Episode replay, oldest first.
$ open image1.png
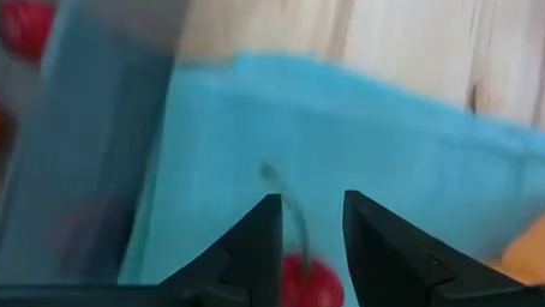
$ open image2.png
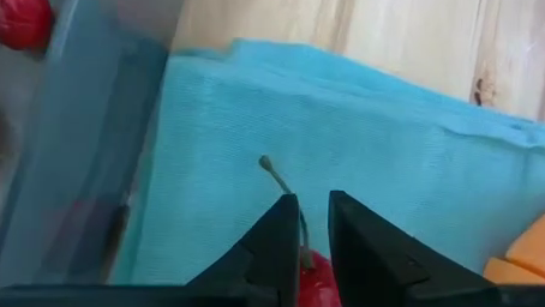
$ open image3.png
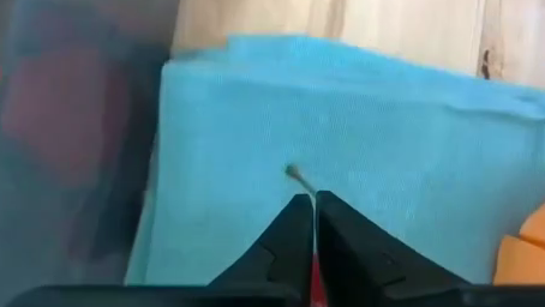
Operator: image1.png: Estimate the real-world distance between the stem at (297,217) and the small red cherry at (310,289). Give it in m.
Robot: Around 0.022 m.
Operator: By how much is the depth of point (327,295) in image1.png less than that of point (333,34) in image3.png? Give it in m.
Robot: 0.027 m.
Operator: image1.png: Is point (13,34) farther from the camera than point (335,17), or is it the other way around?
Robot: Point (335,17).
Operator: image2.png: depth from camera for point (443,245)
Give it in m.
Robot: Around 0.125 m.
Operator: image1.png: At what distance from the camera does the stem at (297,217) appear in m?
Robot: Around 0.124 m.
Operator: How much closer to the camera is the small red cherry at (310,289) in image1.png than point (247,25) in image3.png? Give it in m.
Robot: 0.030 m.
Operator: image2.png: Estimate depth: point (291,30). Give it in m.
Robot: Around 0.140 m.
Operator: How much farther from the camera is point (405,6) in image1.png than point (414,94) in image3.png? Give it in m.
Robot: 0.026 m.
